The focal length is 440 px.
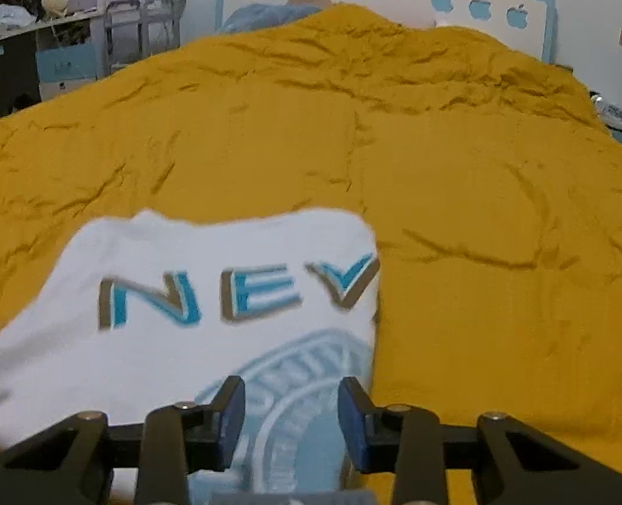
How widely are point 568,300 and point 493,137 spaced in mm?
552

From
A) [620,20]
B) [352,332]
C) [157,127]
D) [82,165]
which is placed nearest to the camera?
[352,332]

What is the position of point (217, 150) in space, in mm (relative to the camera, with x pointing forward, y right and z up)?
(683, -149, 165)

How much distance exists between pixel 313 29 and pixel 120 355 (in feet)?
5.106

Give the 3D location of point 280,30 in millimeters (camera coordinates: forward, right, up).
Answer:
(1481, -104, 824)

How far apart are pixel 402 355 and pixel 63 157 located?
2.084 ft

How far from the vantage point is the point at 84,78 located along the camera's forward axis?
1.919m

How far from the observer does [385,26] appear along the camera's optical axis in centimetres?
149.5

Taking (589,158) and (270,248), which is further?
(589,158)

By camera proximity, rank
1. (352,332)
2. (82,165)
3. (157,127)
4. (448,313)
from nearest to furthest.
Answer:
(352,332), (448,313), (82,165), (157,127)

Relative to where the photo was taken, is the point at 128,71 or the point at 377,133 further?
the point at 128,71

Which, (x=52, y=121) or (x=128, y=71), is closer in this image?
(x=52, y=121)

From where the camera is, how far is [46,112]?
0.868 m

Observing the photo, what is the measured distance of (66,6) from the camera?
1723mm

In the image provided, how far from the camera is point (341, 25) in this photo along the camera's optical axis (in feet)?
4.947

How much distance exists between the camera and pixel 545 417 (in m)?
0.243

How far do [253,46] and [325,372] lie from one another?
1.391 m

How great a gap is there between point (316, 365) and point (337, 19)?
160.0cm

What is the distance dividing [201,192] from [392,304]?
301 millimetres

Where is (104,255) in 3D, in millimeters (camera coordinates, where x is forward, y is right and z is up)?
(335, -170, -1)

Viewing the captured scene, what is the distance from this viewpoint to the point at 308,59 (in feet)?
4.566

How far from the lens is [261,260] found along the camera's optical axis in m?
0.356

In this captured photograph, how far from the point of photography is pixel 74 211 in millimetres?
492
